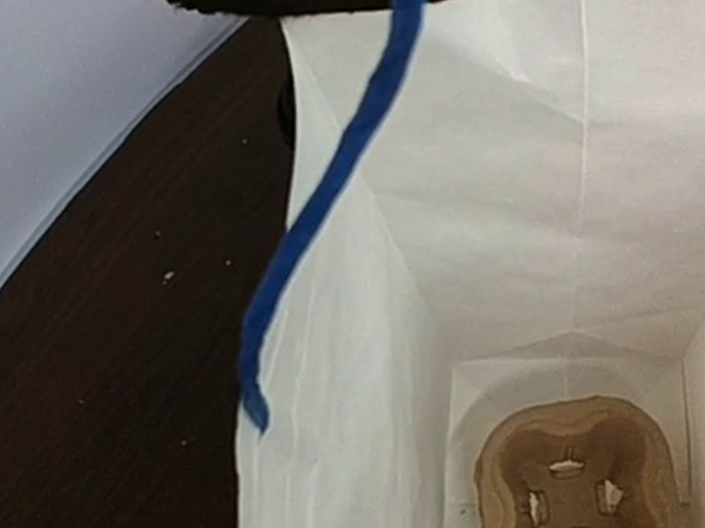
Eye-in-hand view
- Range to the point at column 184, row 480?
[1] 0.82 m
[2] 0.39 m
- 2
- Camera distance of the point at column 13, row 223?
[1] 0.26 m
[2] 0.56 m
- 2
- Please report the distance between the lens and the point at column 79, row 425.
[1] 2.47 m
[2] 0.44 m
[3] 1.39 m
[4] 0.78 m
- 2
